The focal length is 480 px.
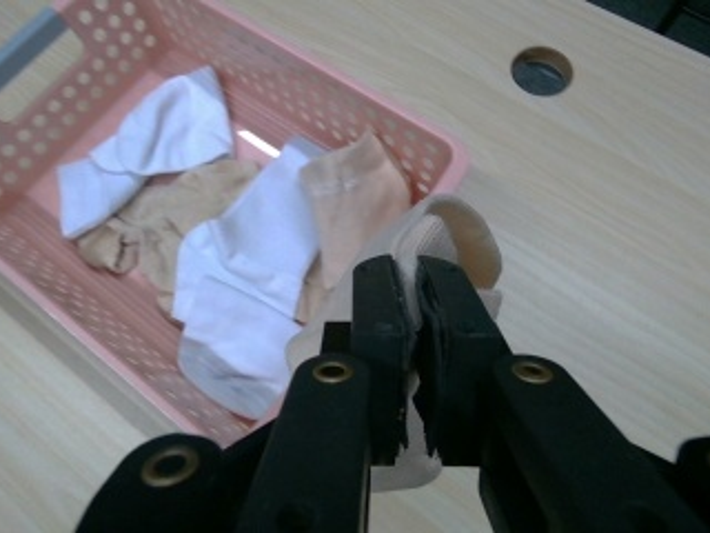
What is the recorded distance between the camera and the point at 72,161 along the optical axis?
0.378m

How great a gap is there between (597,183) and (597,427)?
336 mm

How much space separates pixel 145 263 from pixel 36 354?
0.100 metres

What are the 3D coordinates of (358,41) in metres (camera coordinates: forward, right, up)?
(0.401, 0.003, 0.188)

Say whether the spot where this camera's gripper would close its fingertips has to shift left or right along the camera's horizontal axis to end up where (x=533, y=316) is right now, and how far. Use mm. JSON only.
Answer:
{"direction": "right", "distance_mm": 109}

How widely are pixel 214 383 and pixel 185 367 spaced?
0.020m

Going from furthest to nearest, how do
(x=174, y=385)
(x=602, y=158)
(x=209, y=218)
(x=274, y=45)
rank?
(x=602, y=158)
(x=209, y=218)
(x=274, y=45)
(x=174, y=385)

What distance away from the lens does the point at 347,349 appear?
0.088m

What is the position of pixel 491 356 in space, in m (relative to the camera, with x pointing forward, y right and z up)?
(0.076, 0.022, -0.014)

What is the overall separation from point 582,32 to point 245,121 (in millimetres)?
284

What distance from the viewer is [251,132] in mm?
377

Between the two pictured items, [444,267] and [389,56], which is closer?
[444,267]

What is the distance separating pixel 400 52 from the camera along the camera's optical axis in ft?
1.295

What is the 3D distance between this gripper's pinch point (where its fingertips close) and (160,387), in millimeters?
184

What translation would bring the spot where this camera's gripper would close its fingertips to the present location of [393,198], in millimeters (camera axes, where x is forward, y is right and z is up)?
(200, 14, 50)

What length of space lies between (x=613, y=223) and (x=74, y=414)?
392mm

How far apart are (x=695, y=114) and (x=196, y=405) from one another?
0.408m

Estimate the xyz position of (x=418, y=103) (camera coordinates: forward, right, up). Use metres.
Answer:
(0.379, 0.050, 0.129)

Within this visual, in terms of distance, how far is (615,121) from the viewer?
36.4 cm

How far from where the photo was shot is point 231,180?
0.347 metres

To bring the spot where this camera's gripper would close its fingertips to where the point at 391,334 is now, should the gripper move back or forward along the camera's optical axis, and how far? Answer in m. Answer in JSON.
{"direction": "back", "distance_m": 0.034}

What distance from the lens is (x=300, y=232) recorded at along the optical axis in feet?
1.093

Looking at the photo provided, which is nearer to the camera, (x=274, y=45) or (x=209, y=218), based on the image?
(x=274, y=45)

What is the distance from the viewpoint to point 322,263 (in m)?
0.310

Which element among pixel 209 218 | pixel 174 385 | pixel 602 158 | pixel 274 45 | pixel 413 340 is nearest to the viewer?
pixel 413 340

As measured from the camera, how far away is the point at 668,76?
37.3cm
